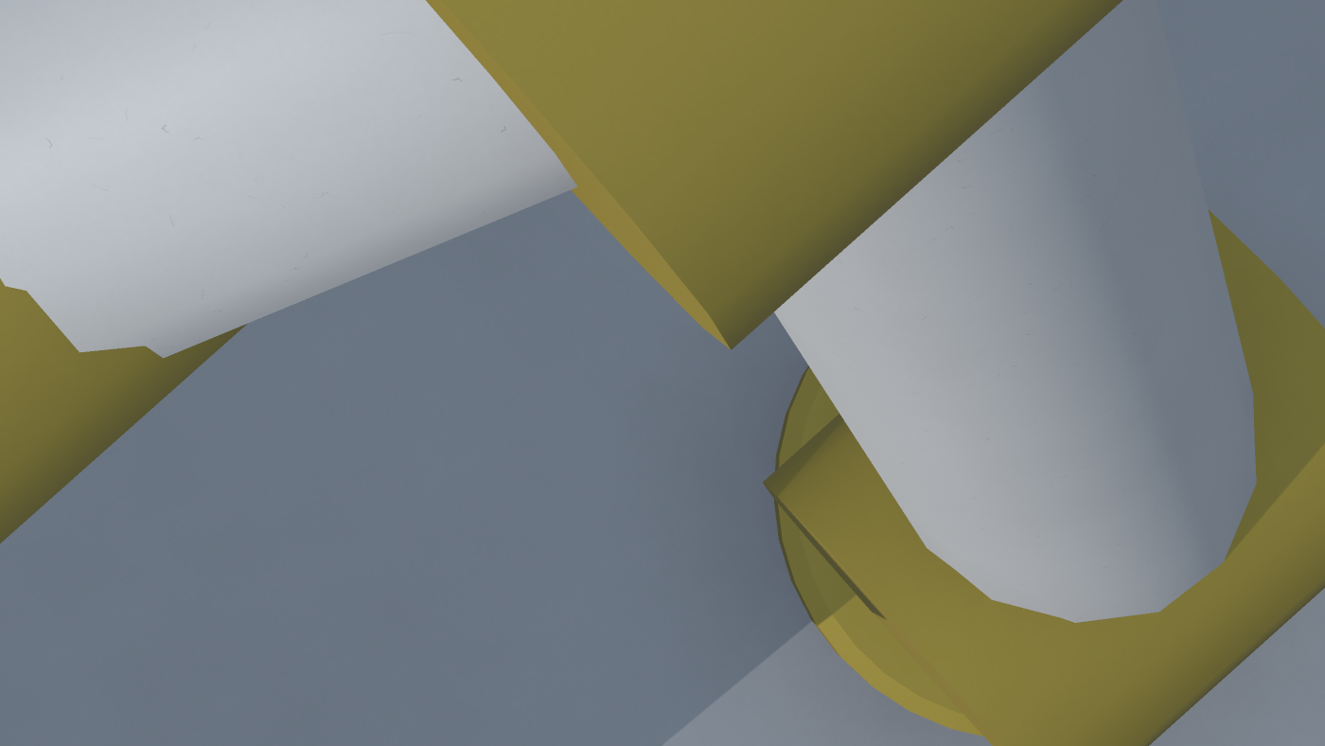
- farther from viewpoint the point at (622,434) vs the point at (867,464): the point at (622,434)
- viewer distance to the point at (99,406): 18 in
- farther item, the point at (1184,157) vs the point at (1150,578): the point at (1150,578)
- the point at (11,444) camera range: 17 in
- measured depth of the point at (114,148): 16 in
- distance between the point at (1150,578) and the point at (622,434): 10 in
